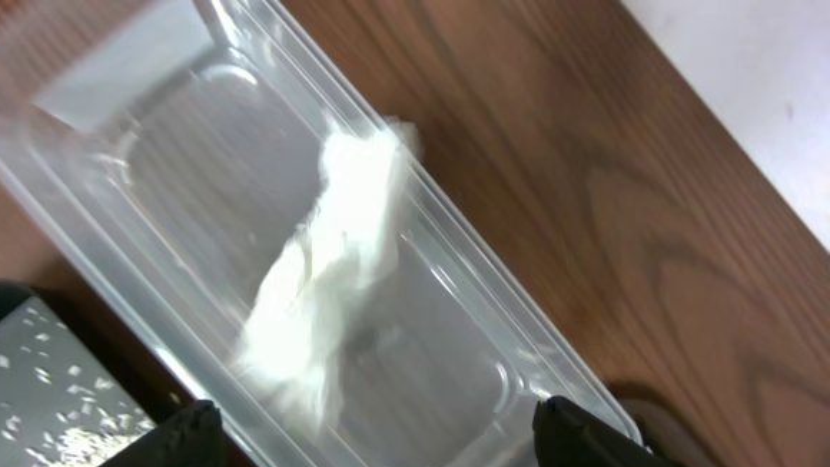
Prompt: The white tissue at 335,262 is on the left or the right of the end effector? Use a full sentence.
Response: For alignment with the white tissue at 335,262, the direction of travel is left.

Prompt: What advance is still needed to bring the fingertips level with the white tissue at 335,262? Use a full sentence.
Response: The forward distance from the fingertips along the approach axis to the white tissue at 335,262 is 19 cm.

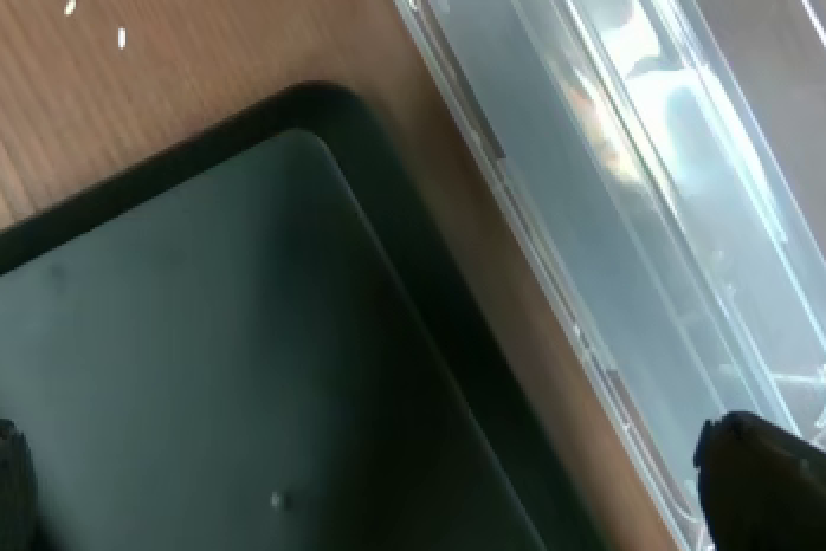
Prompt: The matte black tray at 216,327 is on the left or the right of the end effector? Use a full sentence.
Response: For alignment with the matte black tray at 216,327, the direction of travel is left.

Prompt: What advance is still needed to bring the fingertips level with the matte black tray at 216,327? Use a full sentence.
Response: The forward distance from the fingertips along the approach axis to the matte black tray at 216,327 is 17 cm.

